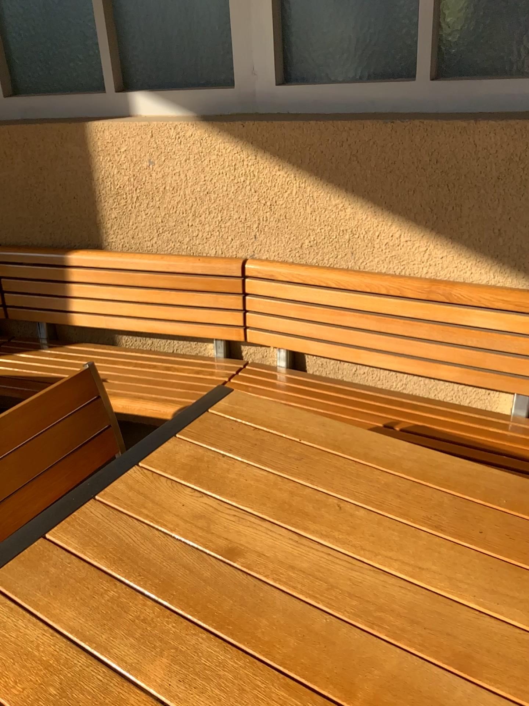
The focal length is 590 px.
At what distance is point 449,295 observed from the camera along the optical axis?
1.76 metres

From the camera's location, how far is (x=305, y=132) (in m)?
1.84

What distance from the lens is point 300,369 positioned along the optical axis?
7.28ft

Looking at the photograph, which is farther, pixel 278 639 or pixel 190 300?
pixel 190 300

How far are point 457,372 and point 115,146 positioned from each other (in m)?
1.43

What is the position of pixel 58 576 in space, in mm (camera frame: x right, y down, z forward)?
(-327, 354, 927)

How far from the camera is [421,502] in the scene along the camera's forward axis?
1.04 metres

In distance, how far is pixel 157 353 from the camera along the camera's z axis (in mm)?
2322

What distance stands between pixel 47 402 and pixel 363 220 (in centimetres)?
113

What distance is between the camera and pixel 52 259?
2.33 meters

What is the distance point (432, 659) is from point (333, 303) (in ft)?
4.30

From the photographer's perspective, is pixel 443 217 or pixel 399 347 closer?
pixel 443 217

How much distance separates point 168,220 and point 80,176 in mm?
384

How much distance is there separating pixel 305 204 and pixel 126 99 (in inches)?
32.6

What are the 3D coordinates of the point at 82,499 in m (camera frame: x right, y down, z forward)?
(-0.36, 0.29, 1.16)

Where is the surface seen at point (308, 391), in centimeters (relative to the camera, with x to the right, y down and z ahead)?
(15, 14, 200)

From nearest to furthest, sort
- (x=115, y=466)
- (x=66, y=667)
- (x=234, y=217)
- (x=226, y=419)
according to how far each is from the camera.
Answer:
(x=66, y=667), (x=115, y=466), (x=226, y=419), (x=234, y=217)

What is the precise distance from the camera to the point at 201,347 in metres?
2.34

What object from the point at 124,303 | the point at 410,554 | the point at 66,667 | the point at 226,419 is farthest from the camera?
the point at 124,303

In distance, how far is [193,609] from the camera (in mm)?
856

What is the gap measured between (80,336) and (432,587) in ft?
6.37

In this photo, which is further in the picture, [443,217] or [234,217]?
[234,217]

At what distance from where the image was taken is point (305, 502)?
1.06 m
